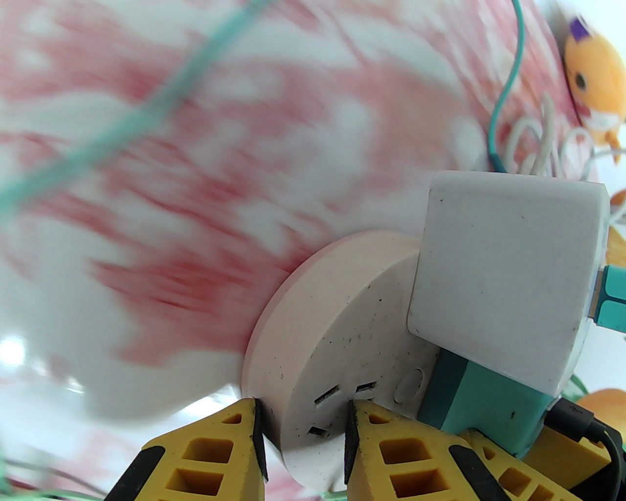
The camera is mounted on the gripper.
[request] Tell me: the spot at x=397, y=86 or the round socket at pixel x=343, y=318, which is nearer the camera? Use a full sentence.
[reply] Between the spot at x=397, y=86 and the round socket at pixel x=343, y=318, the one that comes first in depth is the round socket at pixel x=343, y=318.
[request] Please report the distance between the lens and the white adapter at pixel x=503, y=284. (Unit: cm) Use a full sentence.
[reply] The depth of the white adapter at pixel x=503, y=284 is 6.4 centimeters.
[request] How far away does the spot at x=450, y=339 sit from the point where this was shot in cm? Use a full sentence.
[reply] The estimated depth of the spot at x=450, y=339 from the camera is 7.8 centimeters.
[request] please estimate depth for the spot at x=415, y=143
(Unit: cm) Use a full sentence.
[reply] The distance from the camera to the spot at x=415, y=143 is 12.0 centimeters.
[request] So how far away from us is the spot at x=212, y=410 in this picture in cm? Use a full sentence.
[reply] Relative to the camera, the spot at x=212, y=410 sits at a depth of 9.8 centimeters.
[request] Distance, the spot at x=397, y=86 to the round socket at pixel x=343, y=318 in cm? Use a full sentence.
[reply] From the spot at x=397, y=86 to the round socket at pixel x=343, y=318 it is 8.9 centimeters.
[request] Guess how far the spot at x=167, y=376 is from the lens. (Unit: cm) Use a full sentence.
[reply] From the lens, the spot at x=167, y=376 is about 8.8 centimeters away.
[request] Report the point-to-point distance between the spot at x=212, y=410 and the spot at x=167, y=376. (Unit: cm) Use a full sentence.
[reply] A string stretched from the spot at x=212, y=410 to the spot at x=167, y=376 would measure 2.1 centimeters.
